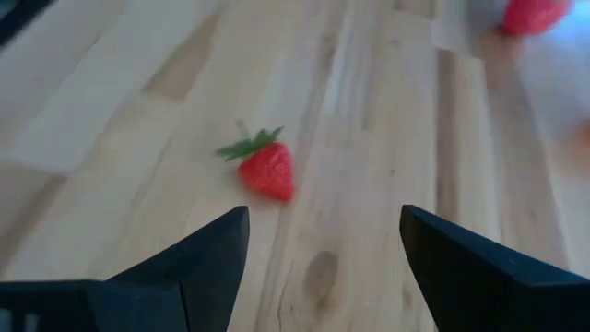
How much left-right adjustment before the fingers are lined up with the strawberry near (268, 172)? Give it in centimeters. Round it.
3 cm left
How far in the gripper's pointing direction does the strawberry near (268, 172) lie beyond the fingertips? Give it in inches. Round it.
2 in
